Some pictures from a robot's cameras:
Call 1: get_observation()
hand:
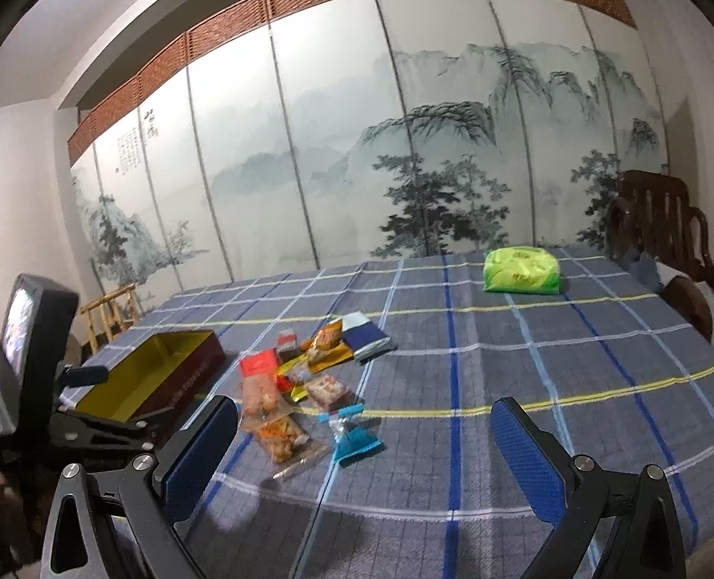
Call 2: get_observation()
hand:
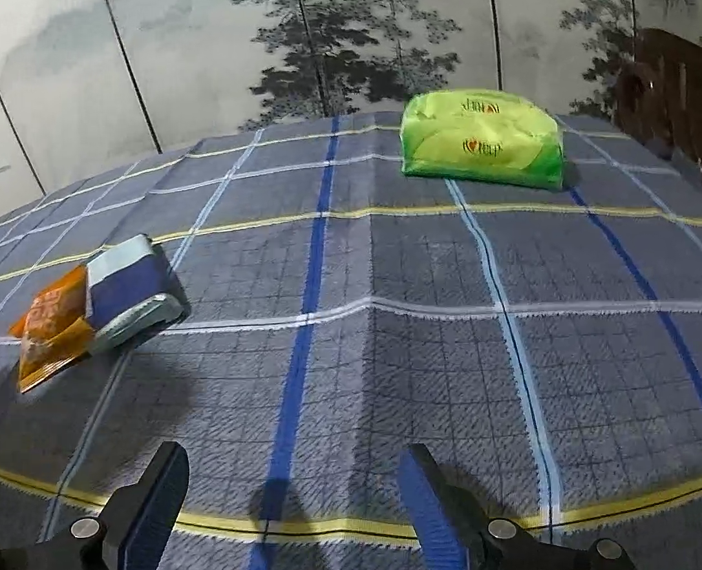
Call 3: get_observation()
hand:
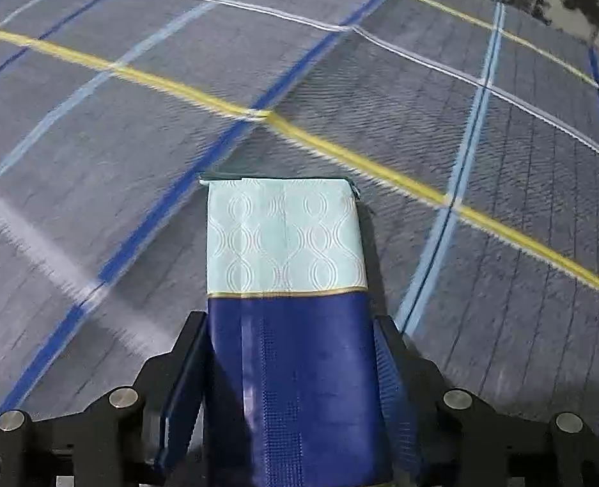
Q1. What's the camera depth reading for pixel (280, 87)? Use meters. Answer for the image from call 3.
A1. 0.200 m.

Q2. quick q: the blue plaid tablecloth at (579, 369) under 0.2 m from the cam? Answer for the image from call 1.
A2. No.

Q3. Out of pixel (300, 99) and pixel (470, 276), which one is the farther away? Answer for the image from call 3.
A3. Pixel (300, 99).

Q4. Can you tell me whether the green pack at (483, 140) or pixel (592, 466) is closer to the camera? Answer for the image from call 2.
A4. Pixel (592, 466).

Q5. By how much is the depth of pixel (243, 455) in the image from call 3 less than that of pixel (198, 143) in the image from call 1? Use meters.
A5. 1.140 m.

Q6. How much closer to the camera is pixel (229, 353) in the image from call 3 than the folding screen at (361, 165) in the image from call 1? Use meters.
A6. 1.035 m.

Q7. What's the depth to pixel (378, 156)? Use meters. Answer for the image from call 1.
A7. 1.115 m.

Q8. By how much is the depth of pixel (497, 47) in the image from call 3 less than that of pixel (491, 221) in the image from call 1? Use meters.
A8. 0.892 m.

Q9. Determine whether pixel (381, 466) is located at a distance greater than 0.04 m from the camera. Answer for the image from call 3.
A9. Yes.

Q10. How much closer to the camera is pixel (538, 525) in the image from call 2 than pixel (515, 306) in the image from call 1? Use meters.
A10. 0.313 m.

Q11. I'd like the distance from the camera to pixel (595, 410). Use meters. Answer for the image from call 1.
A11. 0.203 m.

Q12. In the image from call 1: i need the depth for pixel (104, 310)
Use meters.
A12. 1.257 m.

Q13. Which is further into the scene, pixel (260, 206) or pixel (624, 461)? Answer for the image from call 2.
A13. Pixel (260, 206).

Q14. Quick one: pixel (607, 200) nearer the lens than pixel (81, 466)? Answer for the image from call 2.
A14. No.

